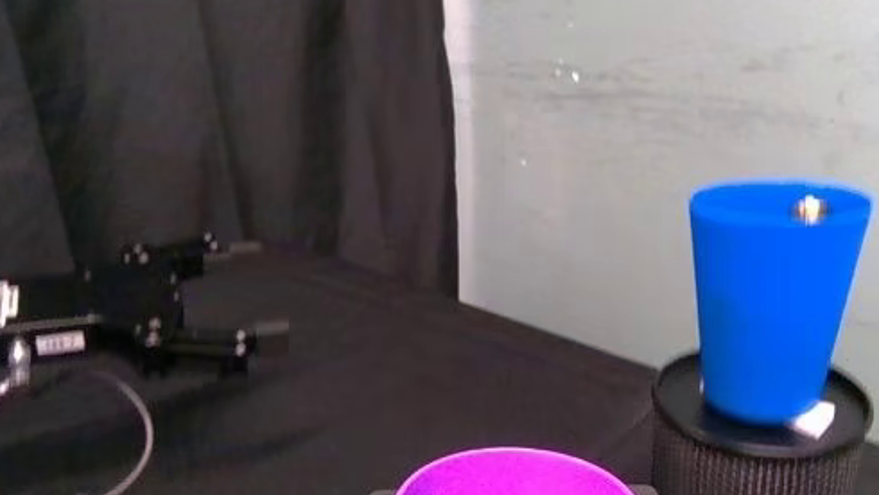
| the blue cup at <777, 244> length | 9.6 centimetres |
